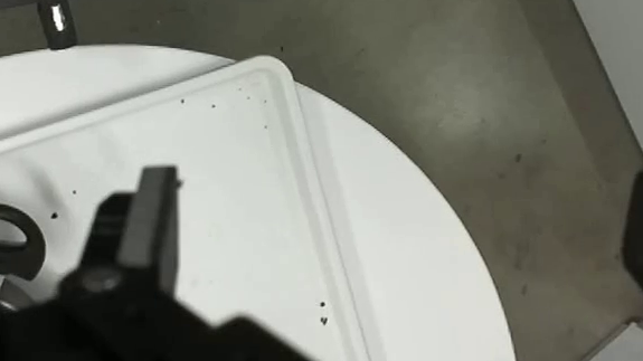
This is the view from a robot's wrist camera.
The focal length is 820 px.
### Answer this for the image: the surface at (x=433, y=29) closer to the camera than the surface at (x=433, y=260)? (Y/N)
N

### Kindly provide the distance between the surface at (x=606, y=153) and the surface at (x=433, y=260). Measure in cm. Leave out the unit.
112

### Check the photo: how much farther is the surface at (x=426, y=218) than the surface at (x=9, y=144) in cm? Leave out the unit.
14

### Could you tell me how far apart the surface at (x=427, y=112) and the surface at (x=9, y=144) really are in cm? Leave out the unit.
110

